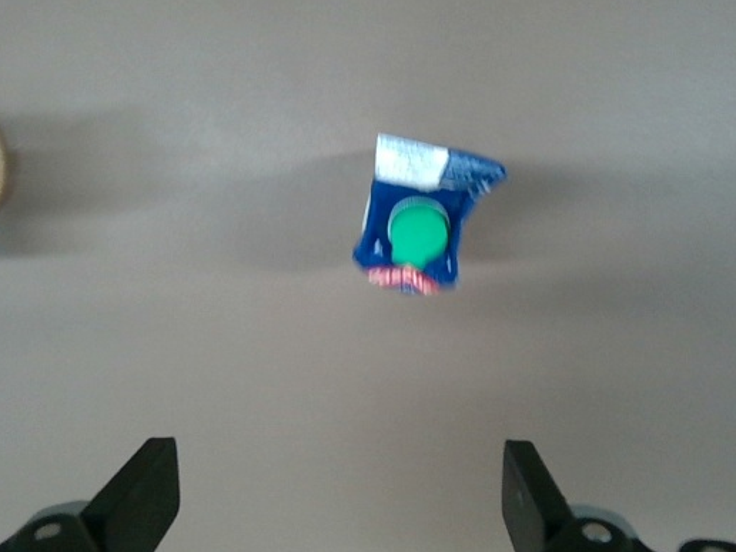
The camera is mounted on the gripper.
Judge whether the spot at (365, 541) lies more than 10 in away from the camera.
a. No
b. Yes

b

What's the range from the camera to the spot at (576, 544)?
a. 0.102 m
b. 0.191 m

a

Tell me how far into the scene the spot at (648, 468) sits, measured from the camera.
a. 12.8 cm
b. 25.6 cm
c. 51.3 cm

c

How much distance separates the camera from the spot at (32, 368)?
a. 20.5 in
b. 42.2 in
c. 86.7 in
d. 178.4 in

a

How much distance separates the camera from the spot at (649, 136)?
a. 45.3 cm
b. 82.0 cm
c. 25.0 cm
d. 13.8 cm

a

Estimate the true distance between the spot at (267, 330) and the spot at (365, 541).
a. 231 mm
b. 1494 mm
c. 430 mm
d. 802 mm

a

